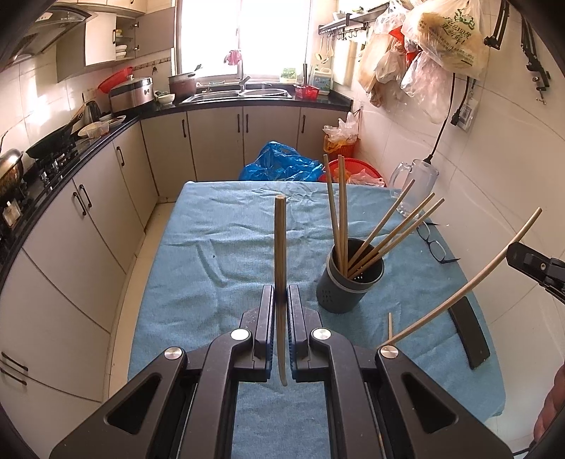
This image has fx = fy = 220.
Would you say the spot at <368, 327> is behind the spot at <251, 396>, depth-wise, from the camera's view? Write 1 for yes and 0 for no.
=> 1
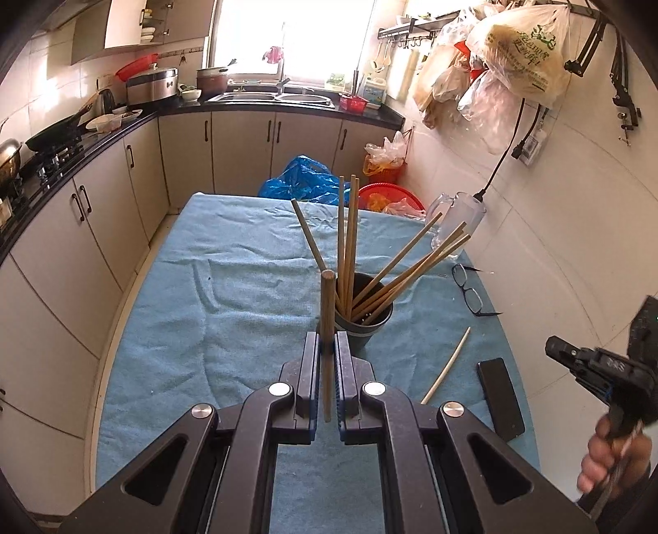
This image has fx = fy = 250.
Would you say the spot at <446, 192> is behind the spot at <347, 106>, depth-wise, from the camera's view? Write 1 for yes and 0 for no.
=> 0
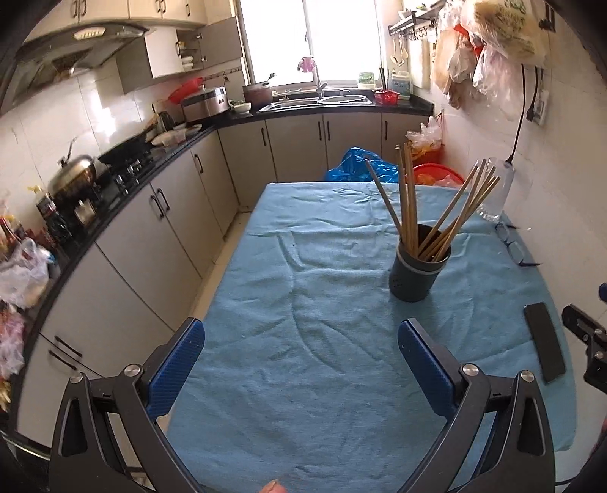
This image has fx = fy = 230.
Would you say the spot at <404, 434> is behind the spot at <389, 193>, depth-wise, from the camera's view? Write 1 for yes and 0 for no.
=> 0
